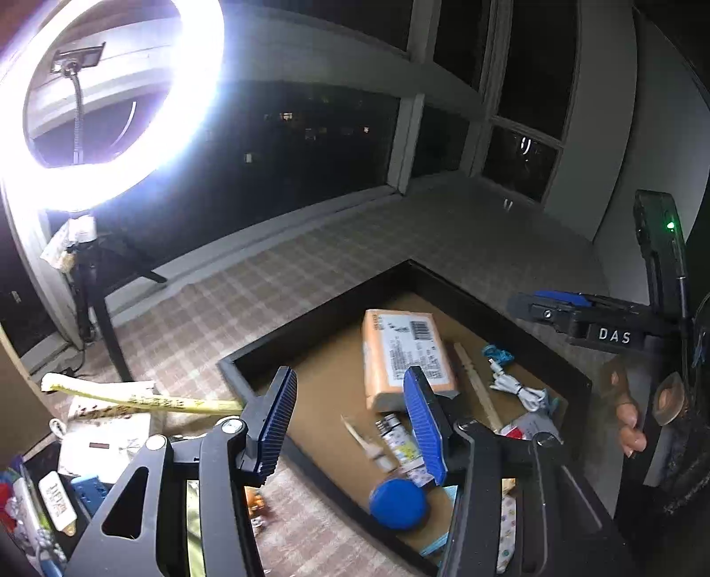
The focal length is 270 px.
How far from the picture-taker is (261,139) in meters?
0.413

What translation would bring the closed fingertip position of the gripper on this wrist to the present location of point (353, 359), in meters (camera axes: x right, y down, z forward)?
(0.004, 0.035, 0.186)

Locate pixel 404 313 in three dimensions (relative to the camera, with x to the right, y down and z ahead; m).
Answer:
(0.062, 0.015, 0.313)

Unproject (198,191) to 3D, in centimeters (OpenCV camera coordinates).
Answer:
(-25.1, -18.1, 37.6)

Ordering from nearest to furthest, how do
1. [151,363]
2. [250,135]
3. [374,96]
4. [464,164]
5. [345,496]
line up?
[345,496] < [151,363] < [250,135] < [374,96] < [464,164]

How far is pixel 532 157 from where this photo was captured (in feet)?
3.262

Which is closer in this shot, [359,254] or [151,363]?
[151,363]

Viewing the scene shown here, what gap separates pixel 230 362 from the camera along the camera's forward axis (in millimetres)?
234

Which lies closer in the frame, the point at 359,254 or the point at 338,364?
the point at 338,364

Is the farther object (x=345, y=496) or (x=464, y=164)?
(x=464, y=164)

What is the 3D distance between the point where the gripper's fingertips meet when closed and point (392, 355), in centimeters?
14.2

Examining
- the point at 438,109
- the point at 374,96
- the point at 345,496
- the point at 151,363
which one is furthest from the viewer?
the point at 438,109

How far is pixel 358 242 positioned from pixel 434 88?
0.598 meters

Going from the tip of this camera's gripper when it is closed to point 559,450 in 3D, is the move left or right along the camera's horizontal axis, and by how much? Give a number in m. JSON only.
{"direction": "right", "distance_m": 0.063}

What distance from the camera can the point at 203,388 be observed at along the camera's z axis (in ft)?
0.870

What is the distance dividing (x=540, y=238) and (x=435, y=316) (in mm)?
685

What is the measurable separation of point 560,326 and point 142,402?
349 mm

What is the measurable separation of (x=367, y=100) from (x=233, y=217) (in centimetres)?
43.3

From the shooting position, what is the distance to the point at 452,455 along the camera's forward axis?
6.6 cm

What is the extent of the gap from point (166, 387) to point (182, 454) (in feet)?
0.852

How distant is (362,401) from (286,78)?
516mm

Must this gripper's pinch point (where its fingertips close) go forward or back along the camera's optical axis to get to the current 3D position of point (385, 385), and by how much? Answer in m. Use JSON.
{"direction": "forward", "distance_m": 0.108}

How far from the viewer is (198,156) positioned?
34.0 centimetres

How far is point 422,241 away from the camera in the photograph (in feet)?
1.899

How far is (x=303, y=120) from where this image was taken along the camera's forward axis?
455mm

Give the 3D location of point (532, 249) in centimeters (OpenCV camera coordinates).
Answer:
(54.0, -15.2, 66.8)

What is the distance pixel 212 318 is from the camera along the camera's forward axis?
0.346 meters
